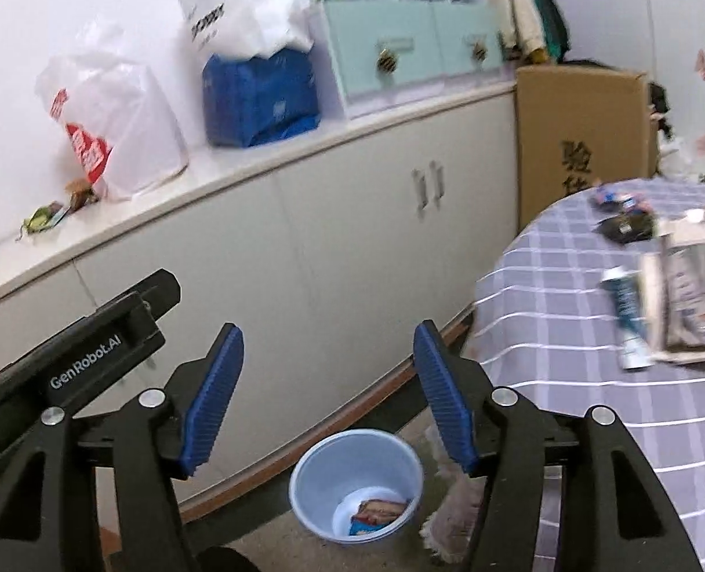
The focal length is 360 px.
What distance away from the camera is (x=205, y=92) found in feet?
2.341

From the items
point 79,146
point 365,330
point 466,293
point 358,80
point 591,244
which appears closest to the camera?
point 591,244

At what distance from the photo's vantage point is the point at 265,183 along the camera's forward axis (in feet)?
1.918

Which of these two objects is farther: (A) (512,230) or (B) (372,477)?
(A) (512,230)

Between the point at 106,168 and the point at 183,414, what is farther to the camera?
the point at 106,168

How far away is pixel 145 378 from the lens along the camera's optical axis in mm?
568

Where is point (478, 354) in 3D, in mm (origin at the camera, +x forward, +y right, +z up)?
(280, 104, -58)

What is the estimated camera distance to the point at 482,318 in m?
0.294

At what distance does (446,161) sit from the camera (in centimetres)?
86.4

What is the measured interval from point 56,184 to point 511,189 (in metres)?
1.404

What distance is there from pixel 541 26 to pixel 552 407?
133.2 centimetres

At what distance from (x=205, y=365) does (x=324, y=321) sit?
706 millimetres

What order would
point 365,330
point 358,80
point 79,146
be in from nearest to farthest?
point 79,146 < point 358,80 < point 365,330

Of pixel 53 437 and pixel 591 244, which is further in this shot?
pixel 591 244

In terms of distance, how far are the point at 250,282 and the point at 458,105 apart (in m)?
0.689

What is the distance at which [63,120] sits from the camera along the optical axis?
0.481m

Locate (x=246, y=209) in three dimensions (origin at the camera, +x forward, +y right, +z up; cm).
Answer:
(58.1, -18.1, 12.8)

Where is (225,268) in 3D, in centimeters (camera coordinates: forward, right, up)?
(59.6, -22.1, 2.7)

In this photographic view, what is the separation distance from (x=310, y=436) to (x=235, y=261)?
579 mm

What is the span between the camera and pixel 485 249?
3.772 feet

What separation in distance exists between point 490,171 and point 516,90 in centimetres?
31.6

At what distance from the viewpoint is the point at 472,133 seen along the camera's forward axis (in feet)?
2.949

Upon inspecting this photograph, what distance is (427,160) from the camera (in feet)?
2.683
